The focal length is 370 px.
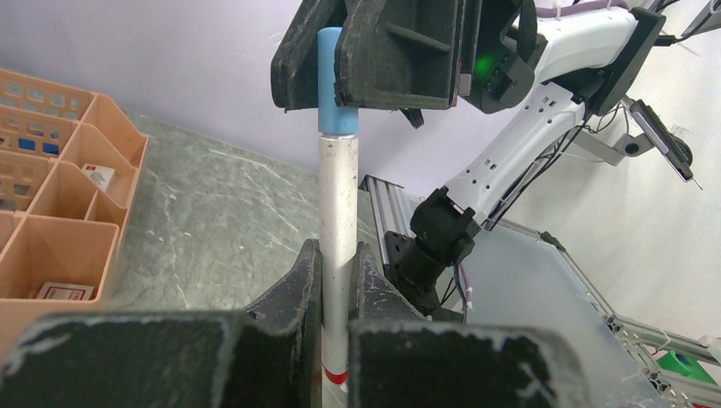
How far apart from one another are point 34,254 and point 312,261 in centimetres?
32.0

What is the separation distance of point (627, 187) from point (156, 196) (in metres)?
1.284

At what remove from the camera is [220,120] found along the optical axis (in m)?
0.705

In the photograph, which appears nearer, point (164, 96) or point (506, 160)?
point (506, 160)

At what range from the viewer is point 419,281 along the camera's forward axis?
0.540 m

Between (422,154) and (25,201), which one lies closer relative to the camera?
(25,201)

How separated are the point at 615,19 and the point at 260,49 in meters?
0.519

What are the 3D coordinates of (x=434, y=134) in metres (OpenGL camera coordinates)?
(0.155, 0.149, -0.764)

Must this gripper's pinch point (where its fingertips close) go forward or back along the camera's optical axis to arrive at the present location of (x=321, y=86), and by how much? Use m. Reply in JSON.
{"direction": "back", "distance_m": 0.045}

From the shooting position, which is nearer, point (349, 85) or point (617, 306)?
point (349, 85)

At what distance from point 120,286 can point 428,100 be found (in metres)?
0.372

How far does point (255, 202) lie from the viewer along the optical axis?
56.6 centimetres

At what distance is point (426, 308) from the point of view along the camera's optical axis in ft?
1.705

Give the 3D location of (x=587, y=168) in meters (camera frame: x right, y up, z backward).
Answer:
(0.664, 0.110, -1.063)

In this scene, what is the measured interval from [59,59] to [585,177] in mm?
1284

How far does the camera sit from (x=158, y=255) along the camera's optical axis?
0.414 metres

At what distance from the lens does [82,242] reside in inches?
12.29

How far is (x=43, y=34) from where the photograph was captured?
0.605 meters

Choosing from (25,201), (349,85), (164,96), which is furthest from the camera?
(164,96)

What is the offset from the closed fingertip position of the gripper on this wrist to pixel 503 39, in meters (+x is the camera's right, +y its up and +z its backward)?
(0.110, 0.138, -0.114)

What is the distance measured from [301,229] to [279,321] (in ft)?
1.617

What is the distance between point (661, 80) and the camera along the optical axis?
0.928 m

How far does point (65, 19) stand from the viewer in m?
0.595

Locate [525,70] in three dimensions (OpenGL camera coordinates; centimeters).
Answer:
(12.5, 10.2, -27.4)

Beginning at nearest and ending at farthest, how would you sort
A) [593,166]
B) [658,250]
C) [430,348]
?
[430,348] → [593,166] → [658,250]

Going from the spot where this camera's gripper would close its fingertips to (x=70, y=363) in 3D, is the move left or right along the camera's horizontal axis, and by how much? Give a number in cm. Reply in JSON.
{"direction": "left", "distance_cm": 1.9}

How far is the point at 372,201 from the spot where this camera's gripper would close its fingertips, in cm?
57.6
